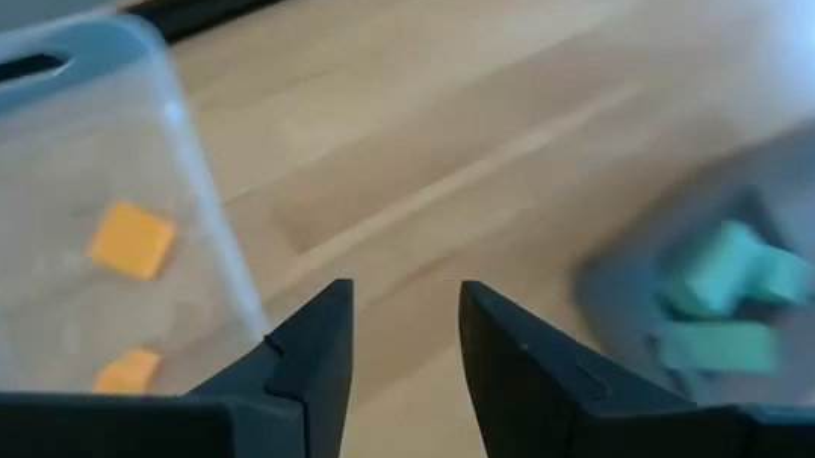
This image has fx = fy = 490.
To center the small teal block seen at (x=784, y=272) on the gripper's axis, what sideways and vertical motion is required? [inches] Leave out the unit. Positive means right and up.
[10.6, -3.5]
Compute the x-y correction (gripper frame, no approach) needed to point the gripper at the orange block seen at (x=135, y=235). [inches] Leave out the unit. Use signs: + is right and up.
[-5.0, -1.5]
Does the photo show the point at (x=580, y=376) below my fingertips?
yes
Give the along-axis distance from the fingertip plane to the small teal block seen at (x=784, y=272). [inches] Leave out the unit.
7.7
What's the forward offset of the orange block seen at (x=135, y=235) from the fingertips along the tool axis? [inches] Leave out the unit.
5.4
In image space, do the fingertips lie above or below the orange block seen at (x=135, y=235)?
below
